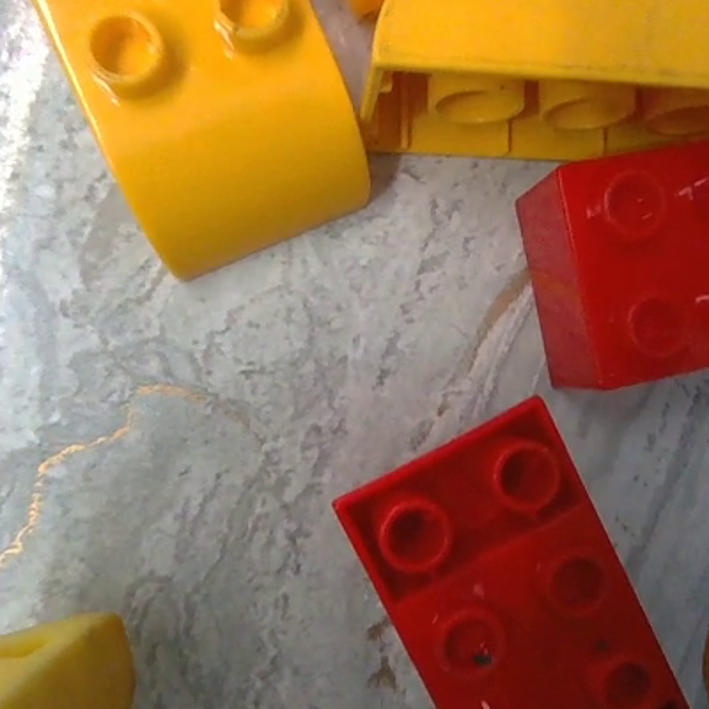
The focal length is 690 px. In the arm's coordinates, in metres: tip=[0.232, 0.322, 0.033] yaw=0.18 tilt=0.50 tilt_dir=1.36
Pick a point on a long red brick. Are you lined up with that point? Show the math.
Long red brick: pixel (525, 619)
Where the gripper would land: (419, 642)
Offset right in the image ≈ 0.014 m
Offset up in the image ≈ 0.003 m
Image right, in the arm's axes = (cos(yaw), sin(yaw)) = (cos(0.18), sin(0.18)) = (0.984, 0.179)
Image up, in the arm's axes = (-sin(yaw), cos(yaw)) = (-0.179, 0.984)
Move = offset right * image right + offset up * image up = 0.014 * (0.984, 0.179) + 0.003 * (-0.179, 0.984) = (0.013, 0.005) m
Goal = tip + move = (0.232, 0.322) + (0.013, 0.005) = (0.245, 0.327) m
Distance to move = sqrt(0.013^2 + 0.005^2) = 0.014 m
Lined up (within 0.02 m)? 0.014 < 0.02, so yes
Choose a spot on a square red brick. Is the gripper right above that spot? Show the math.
Square red brick: pixel (658, 264)
Where the gripper would land: (419, 642)
Offset right in the image ≈ 0.034 m
Offset up in the image ≈ 0.051 m
Image right, in the arm's axes = (cos(yaw), sin(yaw)) = (cos(0.18), sin(0.18)) = (0.984, 0.179)
Image up, in the arm's axes = (-sin(yaw), cos(yaw)) = (-0.179, 0.984)
Move = offset right * image right + offset up * image up = 0.034 * (0.984, 0.179) + 0.051 * (-0.179, 0.984) = (0.024, 0.056) m
Goal = tip + move = (0.232, 0.322) + (0.024, 0.056) = (0.256, 0.378) m
Distance to move = sqrt(0.024^2 + 0.056^2) = 0.061 m
Lined up (within 0.02 m)? 0.061 >= 0.02, so no
